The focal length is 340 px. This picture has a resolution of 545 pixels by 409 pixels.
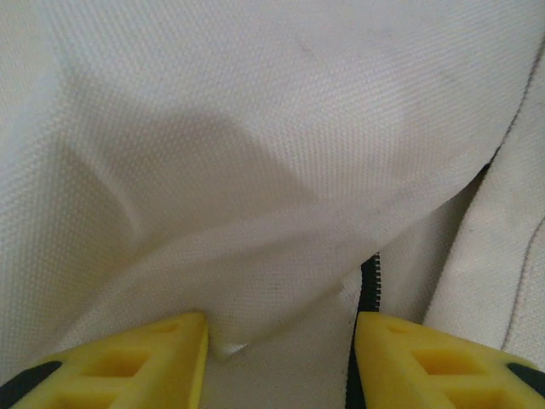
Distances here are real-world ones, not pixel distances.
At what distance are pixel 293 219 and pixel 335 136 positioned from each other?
0.022 meters

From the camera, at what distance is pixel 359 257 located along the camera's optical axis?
87mm

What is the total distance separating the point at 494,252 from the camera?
90 mm

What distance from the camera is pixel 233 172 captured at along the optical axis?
0.070 metres

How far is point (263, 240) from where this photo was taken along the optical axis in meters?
0.081

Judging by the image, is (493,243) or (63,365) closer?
(63,365)

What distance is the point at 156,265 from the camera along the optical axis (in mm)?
82

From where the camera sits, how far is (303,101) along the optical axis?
6.6 cm

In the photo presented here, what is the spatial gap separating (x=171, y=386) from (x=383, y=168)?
64 mm

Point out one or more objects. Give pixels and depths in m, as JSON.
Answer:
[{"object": "black zipper", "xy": [368, 289], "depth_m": 0.094}]

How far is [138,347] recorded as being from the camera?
0.232 ft

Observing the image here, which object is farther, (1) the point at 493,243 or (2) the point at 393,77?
(1) the point at 493,243

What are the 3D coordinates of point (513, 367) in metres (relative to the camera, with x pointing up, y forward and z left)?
(-0.030, 0.061, -0.044)

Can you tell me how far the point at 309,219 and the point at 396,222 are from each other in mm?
23

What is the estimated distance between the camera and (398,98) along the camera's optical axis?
0.227 feet

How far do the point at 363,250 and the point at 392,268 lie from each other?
1.6cm

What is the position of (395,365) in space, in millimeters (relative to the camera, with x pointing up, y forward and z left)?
(-31, 64, -23)
